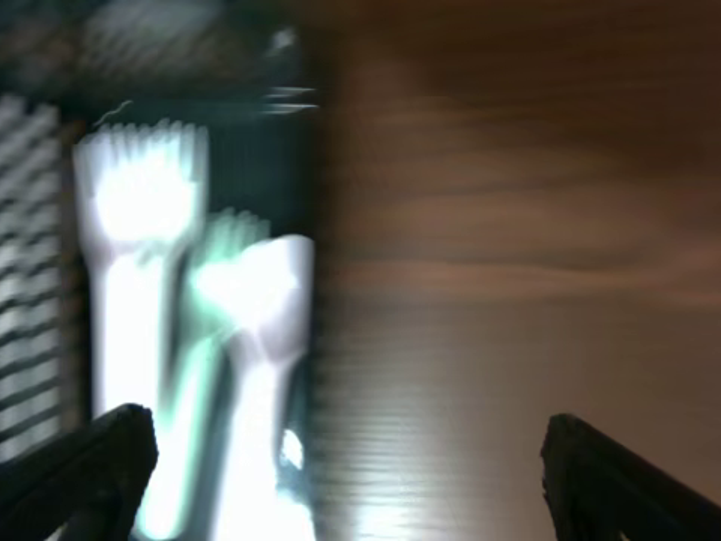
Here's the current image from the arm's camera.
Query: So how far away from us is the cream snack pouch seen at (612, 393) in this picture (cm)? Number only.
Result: No cream snack pouch in view
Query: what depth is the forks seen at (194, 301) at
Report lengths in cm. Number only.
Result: 22
